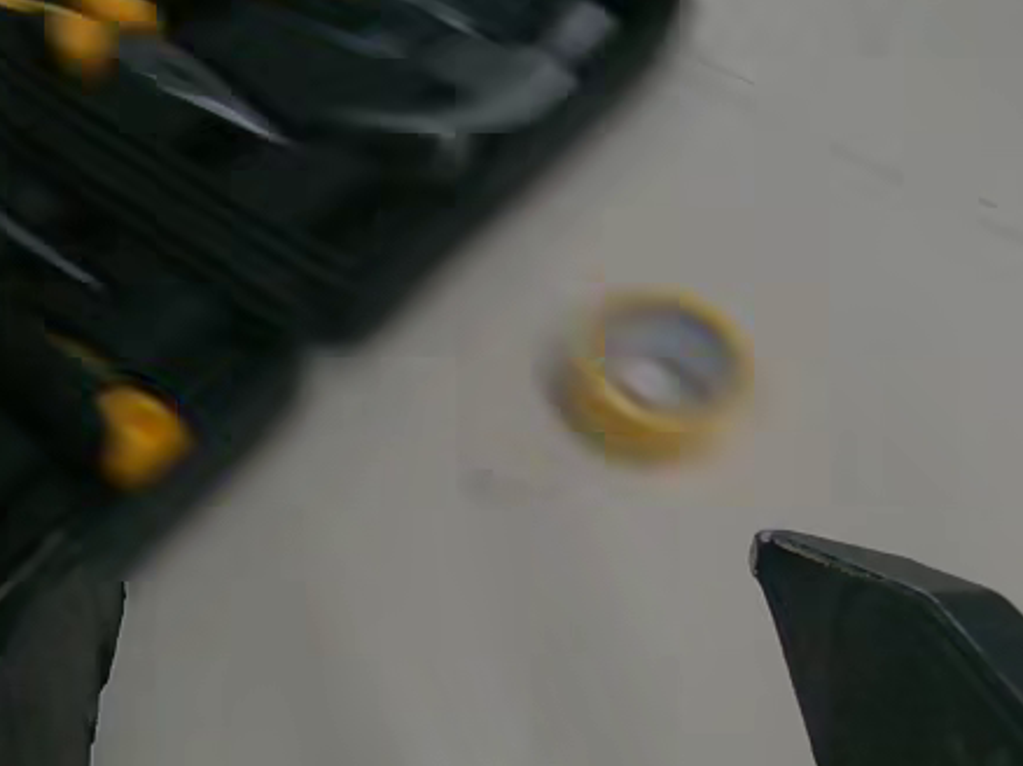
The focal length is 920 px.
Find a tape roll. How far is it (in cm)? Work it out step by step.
Pixel: (657, 363)
Edge pixels: (583, 332), (724, 419)
Apparent span = sqrt((724 - 583)**2 + (419 - 332)**2) = 166 px
True span ~ 4.2 cm
Distance from the camera = focal length * true span / apparent span = 920 * 4.2 / 166 = 23.3 cm
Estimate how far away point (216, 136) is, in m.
0.26
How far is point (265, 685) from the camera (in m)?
0.20
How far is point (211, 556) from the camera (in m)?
0.21
